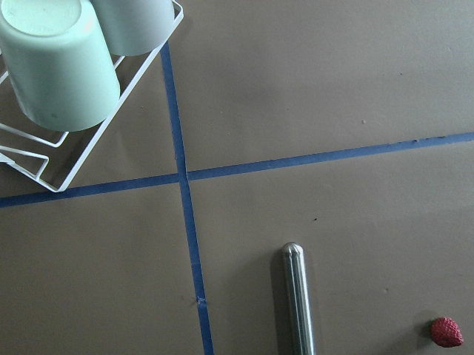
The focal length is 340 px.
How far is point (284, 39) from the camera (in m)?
0.373
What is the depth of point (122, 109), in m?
0.354
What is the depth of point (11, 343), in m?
0.341
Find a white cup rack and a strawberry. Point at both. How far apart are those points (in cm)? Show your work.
White cup rack: pixel (52, 140), depth ≈ 34.4 cm
Strawberry: pixel (446, 336), depth ≈ 36.8 cm
Difference in the image plane ≈ 46.0 cm
Depth difference = 36.8 - 34.4 = 2.4 cm
Straight-line distance = √(difference in the image plane² + depth difference²) = √(46.0² + 2.4²) = 46.1 cm
